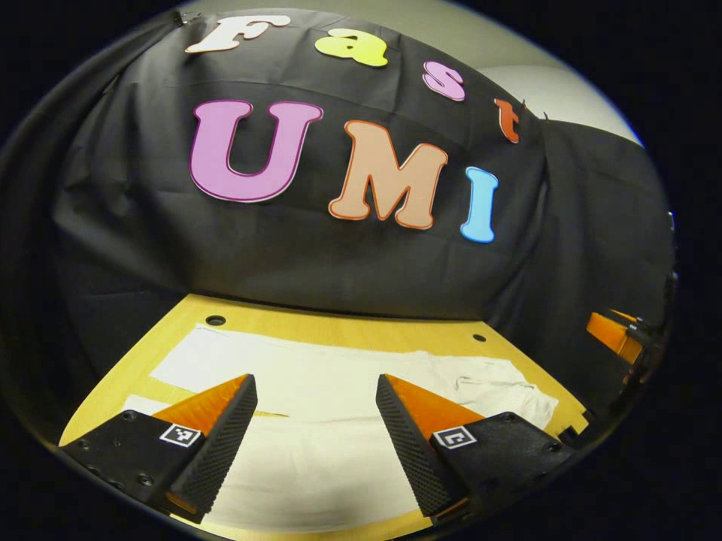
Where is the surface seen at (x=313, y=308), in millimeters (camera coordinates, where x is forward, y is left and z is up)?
(657, 130, -121)

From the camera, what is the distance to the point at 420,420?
0.088 m

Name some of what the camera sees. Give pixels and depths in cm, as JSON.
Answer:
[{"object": "white fabric trousers", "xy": [320, 391], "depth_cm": 36.4}, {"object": "pale wooden counter", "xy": [356, 330], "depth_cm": 61.6}]

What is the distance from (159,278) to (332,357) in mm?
526

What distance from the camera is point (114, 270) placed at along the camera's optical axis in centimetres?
40.8

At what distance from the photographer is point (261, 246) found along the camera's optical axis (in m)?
0.547

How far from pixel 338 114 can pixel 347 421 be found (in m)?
0.721

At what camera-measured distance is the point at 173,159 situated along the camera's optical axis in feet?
1.296

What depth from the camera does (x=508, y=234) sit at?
0.722m

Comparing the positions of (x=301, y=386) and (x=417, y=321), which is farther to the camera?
(x=417, y=321)

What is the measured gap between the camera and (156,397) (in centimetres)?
21.9

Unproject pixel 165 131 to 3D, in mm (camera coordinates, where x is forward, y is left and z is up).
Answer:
(354, 467, 417)

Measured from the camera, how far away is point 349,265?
0.632 metres

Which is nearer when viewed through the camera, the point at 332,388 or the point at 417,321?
the point at 332,388

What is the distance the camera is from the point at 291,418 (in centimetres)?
28.1

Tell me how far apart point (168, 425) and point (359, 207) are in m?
0.586

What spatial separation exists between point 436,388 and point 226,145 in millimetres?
756

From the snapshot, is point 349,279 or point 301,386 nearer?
point 301,386
